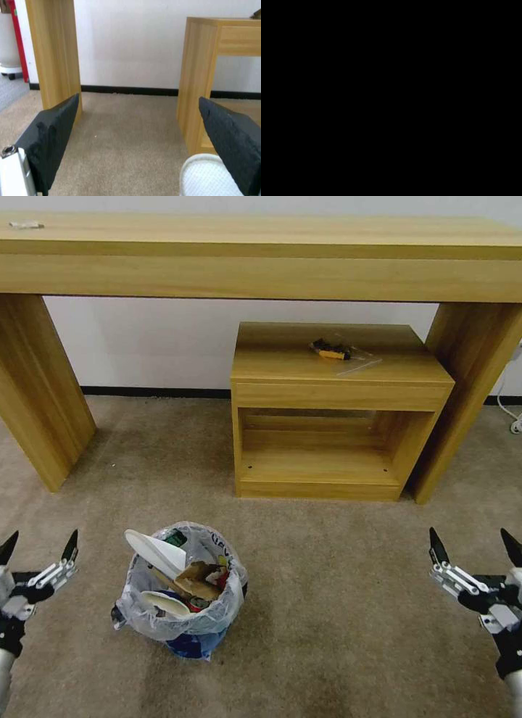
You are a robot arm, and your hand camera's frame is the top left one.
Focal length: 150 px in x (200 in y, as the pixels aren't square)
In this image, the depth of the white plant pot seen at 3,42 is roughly 139.7 cm.
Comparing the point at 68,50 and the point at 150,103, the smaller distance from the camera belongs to the point at 68,50.
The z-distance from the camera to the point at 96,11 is 116.8 cm.
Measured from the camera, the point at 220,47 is 55.9 cm away.
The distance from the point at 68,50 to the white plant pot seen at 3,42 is 102.4 cm.
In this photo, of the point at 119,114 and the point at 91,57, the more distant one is the point at 91,57.
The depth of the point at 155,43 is 123.2 cm.
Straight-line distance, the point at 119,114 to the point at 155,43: 52.5 cm.
